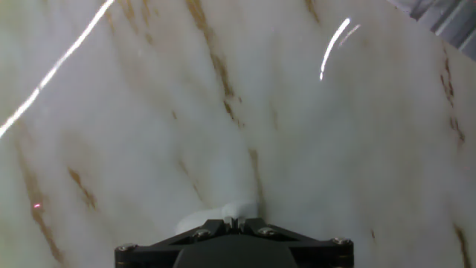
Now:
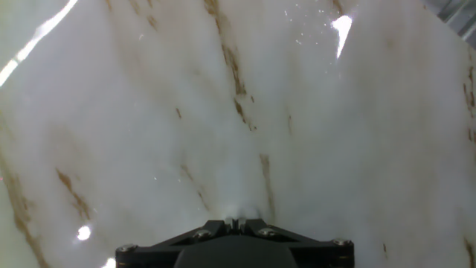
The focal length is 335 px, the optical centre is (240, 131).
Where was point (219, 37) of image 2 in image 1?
[208, 46]
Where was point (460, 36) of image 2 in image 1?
[433, 31]
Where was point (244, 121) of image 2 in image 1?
[233, 119]
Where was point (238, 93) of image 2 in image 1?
[226, 95]
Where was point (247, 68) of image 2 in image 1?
[234, 71]
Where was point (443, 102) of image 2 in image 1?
[421, 95]
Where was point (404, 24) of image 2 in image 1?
[378, 24]
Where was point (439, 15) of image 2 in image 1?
[411, 15]
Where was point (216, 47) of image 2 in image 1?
[206, 54]
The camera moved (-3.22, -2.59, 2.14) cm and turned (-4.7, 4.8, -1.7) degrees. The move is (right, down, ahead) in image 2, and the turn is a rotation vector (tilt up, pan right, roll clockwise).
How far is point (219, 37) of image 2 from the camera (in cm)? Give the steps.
In image 1: (208, 46)
Lens distortion: small
Corrected for the turn = (208, 46) rotated by (4.7, -4.8, 1.7) degrees = (181, 13)
Disparity in x = 181 − 219 = -38 px
Pixels from centre = 181 − 240 = -59 px
Depth = (focal length × move right − pixels from centre × move ahead) / disparity = (335 × (-3.22) − (-59) × 2.14) / (-38) = (-1078.7 − (-126.26)) / (-38) = -952.44 / (-38) = 25.1 cm
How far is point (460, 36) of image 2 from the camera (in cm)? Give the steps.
In image 1: (433, 31)
Lens distortion: small
Corrected for the turn = (433, 31) rotated by (4.7, -4.8, 1.7) degrees = (405, 11)
Disparity in x = 405 − 460 = -55 px
Pixels from centre = 405 − 240 = 165 px
Depth = (focal length × move right − pixels from centre × move ahead) / disparity = (335 × (-3.22) − 165 × 2.14) / (-55) = (-1078.7 − 353.1) / (-55) = -1431.8 / (-55) = 26.0 cm
